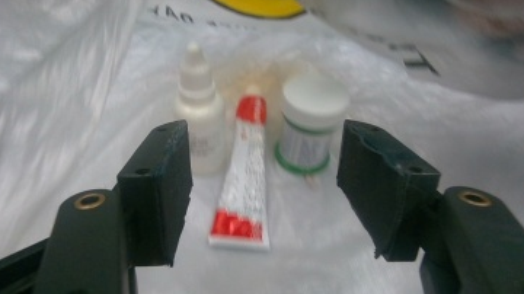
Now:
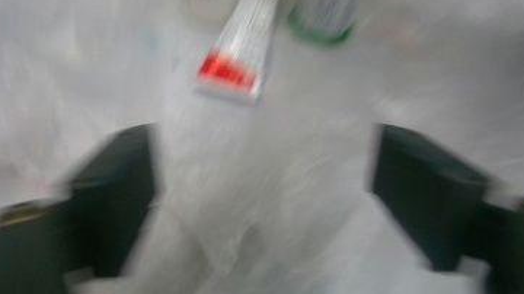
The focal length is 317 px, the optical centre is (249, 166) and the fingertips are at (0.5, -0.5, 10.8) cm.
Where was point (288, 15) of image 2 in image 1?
[274, 148]
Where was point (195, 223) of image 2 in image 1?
out of view
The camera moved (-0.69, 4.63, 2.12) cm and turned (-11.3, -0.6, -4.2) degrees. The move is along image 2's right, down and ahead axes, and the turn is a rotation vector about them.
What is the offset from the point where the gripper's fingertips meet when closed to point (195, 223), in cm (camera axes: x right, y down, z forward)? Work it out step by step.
In image 1: out of view, so can't triangulate
Estimated depth ≈ 12.7 cm
Right of the camera = (x − centre x) × depth ÷ focal length = (195 − 249) × 12.7 ÷ 317 = -2.2 cm
Down from the camera = (y − centre y) × depth ÷ focal length = (223 − 166) × 12.7 ÷ 317 = 2.3 cm
Offset = (right, down, depth) − fingertips = (-2.2, 2.3, 12.7) − (0.5, -0.5, 10.8) = (-2.7, 2.8, 1.9) cm
Is that point where the fingertips would close? no
